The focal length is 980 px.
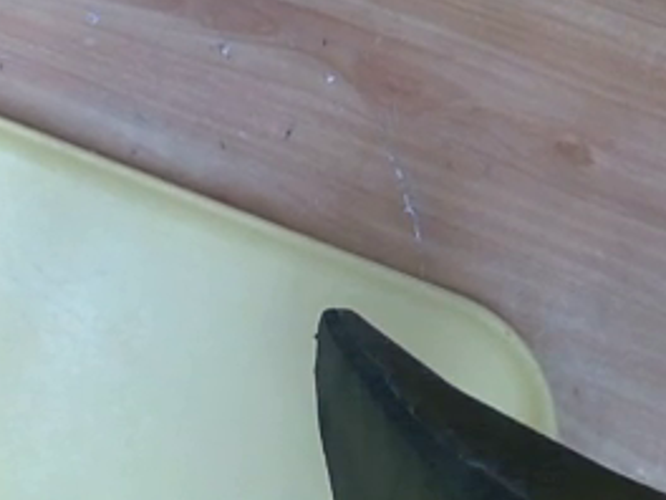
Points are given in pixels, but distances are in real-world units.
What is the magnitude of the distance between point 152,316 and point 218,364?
22mm

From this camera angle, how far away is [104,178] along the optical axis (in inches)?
10.46

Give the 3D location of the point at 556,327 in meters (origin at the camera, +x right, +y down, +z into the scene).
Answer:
(0.054, 0.019, 0.260)

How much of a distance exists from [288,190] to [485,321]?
0.060 m

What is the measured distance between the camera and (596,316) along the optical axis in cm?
25.9

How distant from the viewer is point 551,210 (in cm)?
25.9

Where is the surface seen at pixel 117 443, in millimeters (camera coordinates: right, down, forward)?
(-60, 54, 270)

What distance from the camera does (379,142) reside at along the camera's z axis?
0.262 meters

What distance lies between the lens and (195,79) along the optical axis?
265 millimetres

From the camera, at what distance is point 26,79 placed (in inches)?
10.61

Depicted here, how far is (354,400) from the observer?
12.5cm

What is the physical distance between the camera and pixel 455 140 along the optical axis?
0.854 ft

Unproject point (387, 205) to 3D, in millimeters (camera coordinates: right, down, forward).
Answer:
(13, -12, 262)

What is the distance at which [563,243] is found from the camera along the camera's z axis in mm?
259

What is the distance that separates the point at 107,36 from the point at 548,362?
145 mm

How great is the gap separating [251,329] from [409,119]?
6.9 cm

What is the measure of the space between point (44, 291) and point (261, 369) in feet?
0.213
